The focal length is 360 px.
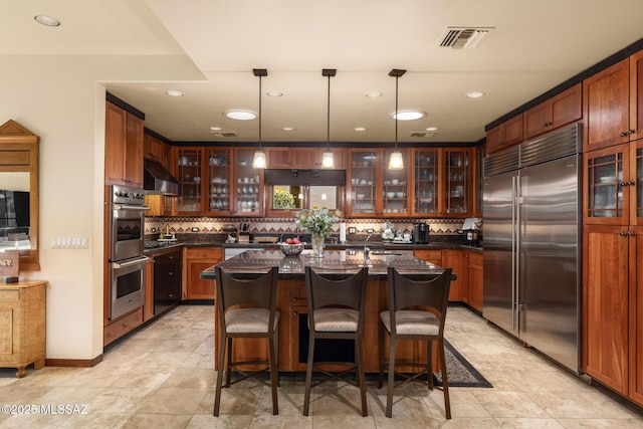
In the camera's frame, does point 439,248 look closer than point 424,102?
No

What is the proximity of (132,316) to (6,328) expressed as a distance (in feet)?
3.89

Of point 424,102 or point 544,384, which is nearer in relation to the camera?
point 544,384

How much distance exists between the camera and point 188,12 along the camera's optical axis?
2.20m

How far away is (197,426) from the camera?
2.33 meters

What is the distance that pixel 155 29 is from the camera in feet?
9.09

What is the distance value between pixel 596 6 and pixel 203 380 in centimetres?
377

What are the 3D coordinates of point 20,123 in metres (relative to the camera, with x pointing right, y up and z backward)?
(-2.68, 0.81, -3.23)

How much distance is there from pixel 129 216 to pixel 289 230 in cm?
288

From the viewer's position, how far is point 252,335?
2.45 meters

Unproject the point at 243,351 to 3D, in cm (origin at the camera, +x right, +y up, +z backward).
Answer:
(-64, -112, -298)

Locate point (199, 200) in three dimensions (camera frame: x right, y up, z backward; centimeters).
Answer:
(-203, 23, -603)

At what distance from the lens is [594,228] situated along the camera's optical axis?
2893 mm

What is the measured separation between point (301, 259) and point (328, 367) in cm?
99

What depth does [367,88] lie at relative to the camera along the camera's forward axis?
3.50 m

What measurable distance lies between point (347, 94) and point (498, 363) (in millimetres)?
2975

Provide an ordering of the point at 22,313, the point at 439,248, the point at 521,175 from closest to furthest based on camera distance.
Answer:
1. the point at 22,313
2. the point at 521,175
3. the point at 439,248

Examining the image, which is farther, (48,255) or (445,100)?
(445,100)

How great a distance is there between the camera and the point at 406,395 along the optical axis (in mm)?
2738

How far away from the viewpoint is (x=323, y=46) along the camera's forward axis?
2.64 metres

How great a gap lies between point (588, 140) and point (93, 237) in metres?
4.32

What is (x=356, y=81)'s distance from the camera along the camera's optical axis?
3312 millimetres

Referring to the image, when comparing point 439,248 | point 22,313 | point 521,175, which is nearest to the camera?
point 22,313
